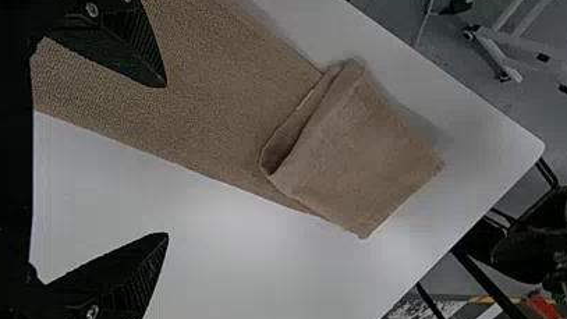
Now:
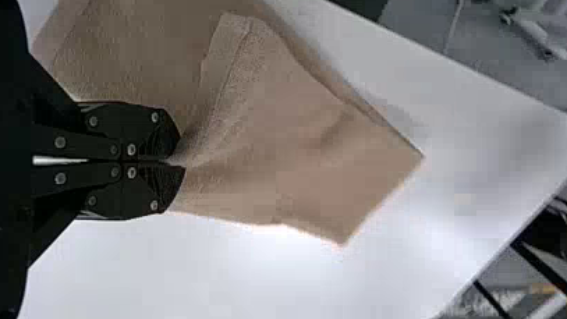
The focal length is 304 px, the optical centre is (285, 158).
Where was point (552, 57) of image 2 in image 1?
[508, 80]
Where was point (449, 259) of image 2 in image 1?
[389, 264]
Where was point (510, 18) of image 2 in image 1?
[472, 34]
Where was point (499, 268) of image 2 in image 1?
[445, 277]
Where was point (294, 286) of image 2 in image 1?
[215, 282]
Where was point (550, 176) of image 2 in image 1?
[493, 183]
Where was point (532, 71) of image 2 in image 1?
[489, 90]
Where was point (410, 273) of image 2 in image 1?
[347, 276]
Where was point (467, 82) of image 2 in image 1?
[415, 67]
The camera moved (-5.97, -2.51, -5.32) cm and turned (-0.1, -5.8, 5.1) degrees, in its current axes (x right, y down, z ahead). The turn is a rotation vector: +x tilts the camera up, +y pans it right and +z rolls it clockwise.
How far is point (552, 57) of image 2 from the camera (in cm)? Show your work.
Match in image 1: (508, 80)
Lens distortion: small
Corrected for the turn = (508, 80) rotated by (0.1, 5.8, -5.1) degrees = (551, 50)
Disparity in y = 50 - 57 = -7 px, too small to triangulate
Estimated depth: about 151.0 cm
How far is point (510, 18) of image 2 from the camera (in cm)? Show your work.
Match in image 1: (472, 34)
Lens distortion: small
Corrected for the turn = (472, 34) rotated by (0.1, 5.8, -5.1) degrees = (504, 6)
Disparity in y = 6 - 18 = -12 px
Pixels from centre = 6 - 158 = -152 px
Depth = (focal length * move down - pixels from centre * move ahead) / disparity = (304 * (-2.51) - (-152) * (-5.32)) / (-12) = (-763.04 - 808.64) / (-12) = -1571.68 / (-12) = 131.0 cm
